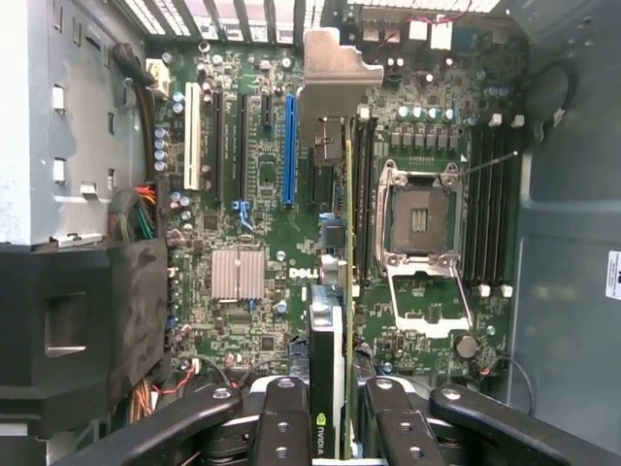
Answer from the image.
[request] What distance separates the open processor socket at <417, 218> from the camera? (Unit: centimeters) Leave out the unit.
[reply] 33.7
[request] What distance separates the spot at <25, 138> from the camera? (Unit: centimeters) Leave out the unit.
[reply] 18.0
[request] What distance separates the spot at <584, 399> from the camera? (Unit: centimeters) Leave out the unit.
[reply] 26.3
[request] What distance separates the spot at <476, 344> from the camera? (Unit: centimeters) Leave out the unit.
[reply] 34.6
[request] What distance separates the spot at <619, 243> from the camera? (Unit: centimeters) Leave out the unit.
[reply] 23.8
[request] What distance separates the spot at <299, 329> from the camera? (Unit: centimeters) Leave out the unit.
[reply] 34.1
